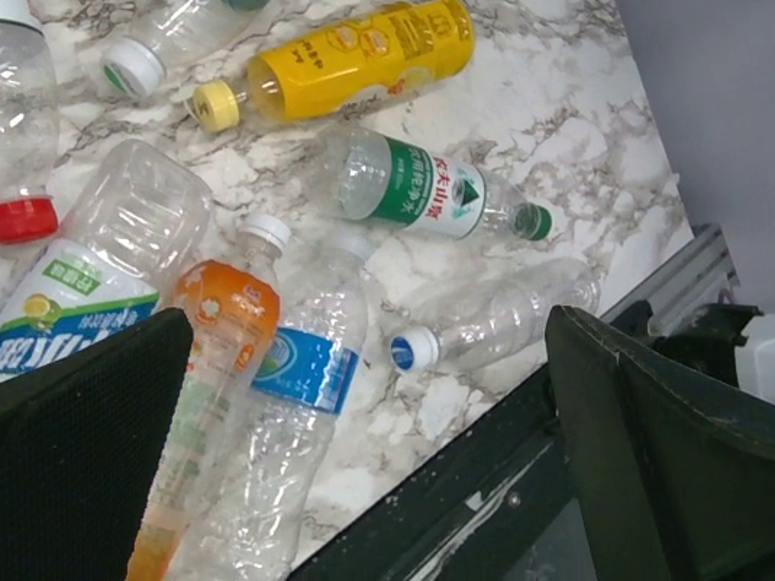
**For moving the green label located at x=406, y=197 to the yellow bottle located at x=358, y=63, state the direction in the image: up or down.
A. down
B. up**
B

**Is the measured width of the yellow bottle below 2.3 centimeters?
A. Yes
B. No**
B

